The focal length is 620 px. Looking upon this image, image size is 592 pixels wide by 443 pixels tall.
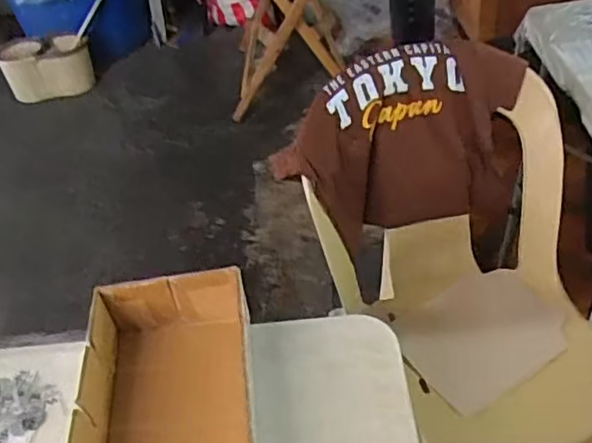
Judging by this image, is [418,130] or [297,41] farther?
[297,41]

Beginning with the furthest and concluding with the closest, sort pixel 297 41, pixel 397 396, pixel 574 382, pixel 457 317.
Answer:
1. pixel 297 41
2. pixel 457 317
3. pixel 574 382
4. pixel 397 396

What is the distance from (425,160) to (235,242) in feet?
3.424

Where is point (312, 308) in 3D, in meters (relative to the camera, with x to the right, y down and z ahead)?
(0.049, 0.257, 1.837)

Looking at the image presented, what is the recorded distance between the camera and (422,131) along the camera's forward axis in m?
1.067

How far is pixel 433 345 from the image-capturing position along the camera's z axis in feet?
3.471

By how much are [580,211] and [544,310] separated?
0.733 m

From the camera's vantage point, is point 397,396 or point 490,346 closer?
point 397,396

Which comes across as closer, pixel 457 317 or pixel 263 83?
pixel 457 317

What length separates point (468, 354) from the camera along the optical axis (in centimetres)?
104.4

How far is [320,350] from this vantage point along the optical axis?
2.177 feet

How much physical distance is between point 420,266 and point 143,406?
650 mm

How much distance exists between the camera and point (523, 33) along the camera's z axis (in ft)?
4.095

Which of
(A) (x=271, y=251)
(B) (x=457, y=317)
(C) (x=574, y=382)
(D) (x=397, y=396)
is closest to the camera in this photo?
(D) (x=397, y=396)

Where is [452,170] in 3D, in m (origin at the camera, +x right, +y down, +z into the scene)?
(0.282, -0.091, 1.122)

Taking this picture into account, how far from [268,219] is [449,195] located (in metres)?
0.995

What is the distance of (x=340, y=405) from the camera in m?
0.619

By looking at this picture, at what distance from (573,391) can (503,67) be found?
529 millimetres

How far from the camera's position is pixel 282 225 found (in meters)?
2.055

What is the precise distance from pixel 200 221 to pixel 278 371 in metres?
1.451

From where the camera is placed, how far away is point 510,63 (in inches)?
40.33

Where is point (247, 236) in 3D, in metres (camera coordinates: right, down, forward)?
(-0.158, 0.049, 2.035)

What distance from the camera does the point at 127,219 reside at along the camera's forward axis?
1989 millimetres
